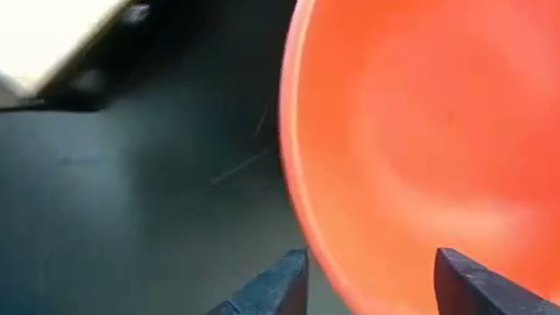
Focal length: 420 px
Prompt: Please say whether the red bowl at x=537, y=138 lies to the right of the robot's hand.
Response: yes

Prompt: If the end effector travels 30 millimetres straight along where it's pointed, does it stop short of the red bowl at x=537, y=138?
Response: yes

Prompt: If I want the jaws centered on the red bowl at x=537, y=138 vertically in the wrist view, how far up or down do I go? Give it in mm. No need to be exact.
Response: up: 20 millimetres

